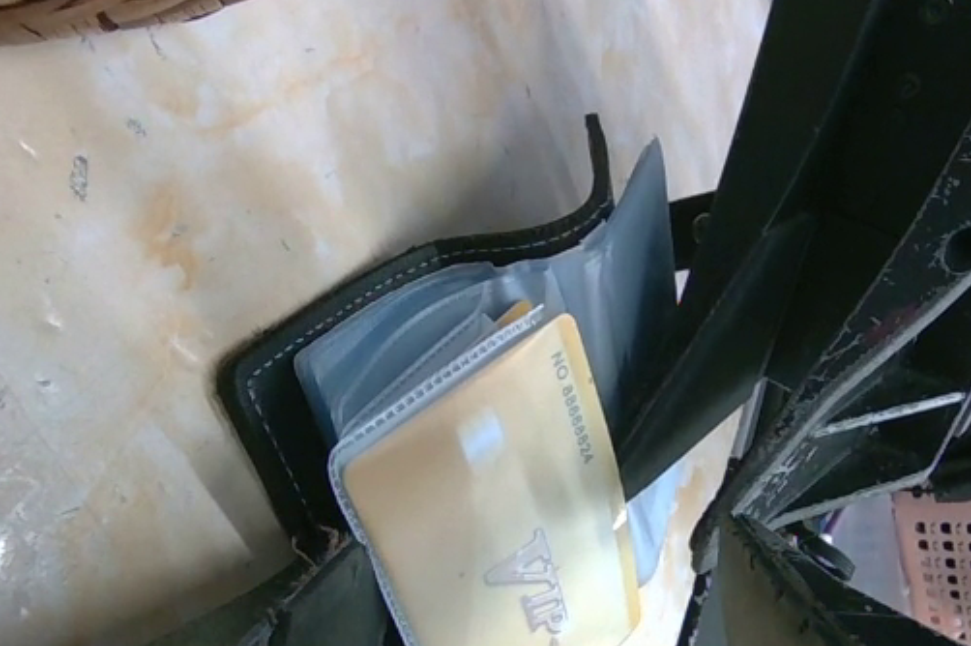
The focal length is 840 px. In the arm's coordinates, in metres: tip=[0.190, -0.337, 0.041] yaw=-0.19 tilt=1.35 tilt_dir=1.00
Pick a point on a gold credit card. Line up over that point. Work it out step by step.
Gold credit card: pixel (486, 501)
Where the gripper would land: (514, 534)
Gap right in the image ≈ -0.008 m
Gap up in the image ≈ 0.005 m
Image right, in the arm's axes = (cos(yaw), sin(yaw)) = (cos(-0.19), sin(-0.19)) = (0.982, -0.189)
Image up, in the arm's axes = (-sin(yaw), cos(yaw)) = (0.189, 0.982)
Move = gap right × image right + gap up × image up = -0.008 × (0.982, -0.189) + 0.005 × (0.189, 0.982) = (-0.007, 0.006) m
Target = tip + move = (0.190, -0.337) + (-0.007, 0.006) = (0.183, -0.331) m
Length of the move = √((-0.007)² + 0.006²) = 0.009 m
Lined up before moving (within 0.02 m)? 0.009 < 0.02, so yes
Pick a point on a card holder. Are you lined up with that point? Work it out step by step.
Card holder: pixel (260, 389)
Where the gripper would land: (514, 534)
Gap right in the image ≈ -0.044 m
Gap up in the image ≈ 0.019 m
Image right, in the arm's axes = (cos(yaw), sin(yaw)) = (cos(-0.19), sin(-0.19)) = (0.982, -0.189)
Image up, in the arm's axes = (-sin(yaw), cos(yaw)) = (0.189, 0.982)
Move = gap right × image right + gap up × image up = -0.044 × (0.982, -0.189) + 0.019 × (0.189, 0.982) = (-0.040, 0.027) m
Target = tip + move = (0.190, -0.337) + (-0.040, 0.027) = (0.150, -0.310) m
Length of the move = √((-0.040)² + 0.027²) = 0.048 m
Lined up (within 0.02 m)? 0.048 ≥ 0.02, so no
